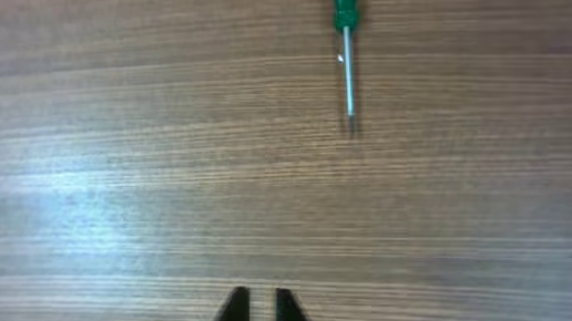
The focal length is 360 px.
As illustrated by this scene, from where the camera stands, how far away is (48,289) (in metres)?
0.211

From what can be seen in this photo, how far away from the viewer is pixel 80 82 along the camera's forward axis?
0.233 metres

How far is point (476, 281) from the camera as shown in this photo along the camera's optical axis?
192 millimetres

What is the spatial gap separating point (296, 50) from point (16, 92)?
19.5 cm

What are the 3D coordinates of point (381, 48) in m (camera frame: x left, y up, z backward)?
(-0.056, 0.066, -0.218)

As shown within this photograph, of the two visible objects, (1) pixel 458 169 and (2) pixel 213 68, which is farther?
(2) pixel 213 68

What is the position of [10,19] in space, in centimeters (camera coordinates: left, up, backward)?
(19.9, 10.2, -24.7)

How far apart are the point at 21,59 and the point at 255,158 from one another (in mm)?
184

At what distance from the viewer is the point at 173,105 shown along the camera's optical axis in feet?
0.735

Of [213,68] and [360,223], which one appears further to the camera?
[213,68]

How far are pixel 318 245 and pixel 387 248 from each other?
3.7 cm

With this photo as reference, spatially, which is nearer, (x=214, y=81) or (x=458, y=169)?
(x=458, y=169)

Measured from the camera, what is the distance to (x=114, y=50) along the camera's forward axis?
23.5cm

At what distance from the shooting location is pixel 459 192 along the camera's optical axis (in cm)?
20.1

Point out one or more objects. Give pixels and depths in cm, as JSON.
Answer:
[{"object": "green-handled screwdriver", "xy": [344, 30], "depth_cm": 21.4}]

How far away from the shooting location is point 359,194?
20.5 centimetres

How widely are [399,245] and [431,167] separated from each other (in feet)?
0.153

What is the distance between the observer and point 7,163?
22.8cm
